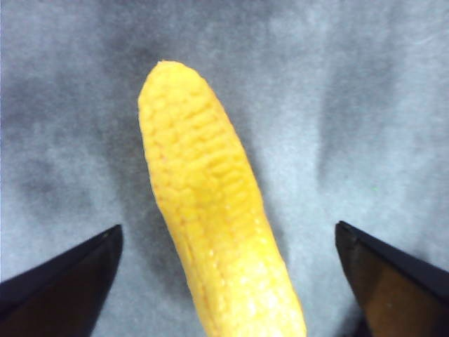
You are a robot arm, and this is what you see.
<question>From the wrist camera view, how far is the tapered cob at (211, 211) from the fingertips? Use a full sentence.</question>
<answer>The straight-line distance between the gripper tips and the tapered cob at (211, 211) is 18 millimetres.</answer>
